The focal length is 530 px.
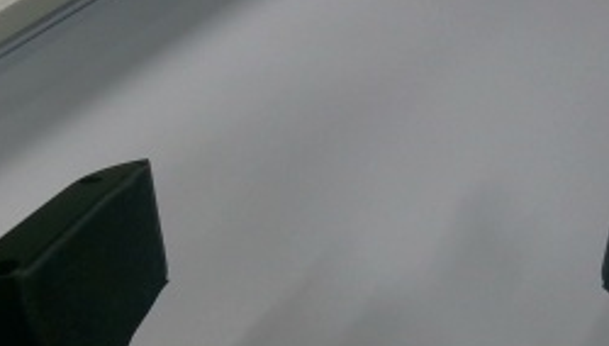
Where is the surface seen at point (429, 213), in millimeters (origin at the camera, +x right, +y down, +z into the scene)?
(36, 12, 150)

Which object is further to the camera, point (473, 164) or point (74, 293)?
point (473, 164)

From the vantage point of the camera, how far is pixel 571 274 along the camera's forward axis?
0.447ft

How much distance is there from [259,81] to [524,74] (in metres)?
0.090

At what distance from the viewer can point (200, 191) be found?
160mm

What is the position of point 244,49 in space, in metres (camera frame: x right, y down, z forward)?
(-0.021, -0.043, 0.192)

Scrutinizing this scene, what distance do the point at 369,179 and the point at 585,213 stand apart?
0.064 meters

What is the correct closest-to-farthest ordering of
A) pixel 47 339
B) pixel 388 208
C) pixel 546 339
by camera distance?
pixel 47 339
pixel 546 339
pixel 388 208

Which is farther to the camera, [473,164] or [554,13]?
[554,13]

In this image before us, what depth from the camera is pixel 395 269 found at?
14.1cm

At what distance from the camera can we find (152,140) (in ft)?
0.565

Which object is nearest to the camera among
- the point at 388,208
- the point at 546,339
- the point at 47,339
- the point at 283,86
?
the point at 47,339

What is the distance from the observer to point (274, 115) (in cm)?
17.4

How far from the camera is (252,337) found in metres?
0.134

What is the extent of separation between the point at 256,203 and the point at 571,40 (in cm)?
12.6

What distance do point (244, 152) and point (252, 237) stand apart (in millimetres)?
30

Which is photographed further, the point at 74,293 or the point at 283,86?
the point at 283,86

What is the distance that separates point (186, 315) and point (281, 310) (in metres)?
0.025

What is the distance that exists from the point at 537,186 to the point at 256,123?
8.9 centimetres

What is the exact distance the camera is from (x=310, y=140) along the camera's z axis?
6.60 inches

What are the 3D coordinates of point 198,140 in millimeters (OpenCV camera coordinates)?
(-33, -10, 171)

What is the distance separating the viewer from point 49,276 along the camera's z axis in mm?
71

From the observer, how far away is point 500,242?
0.469 feet
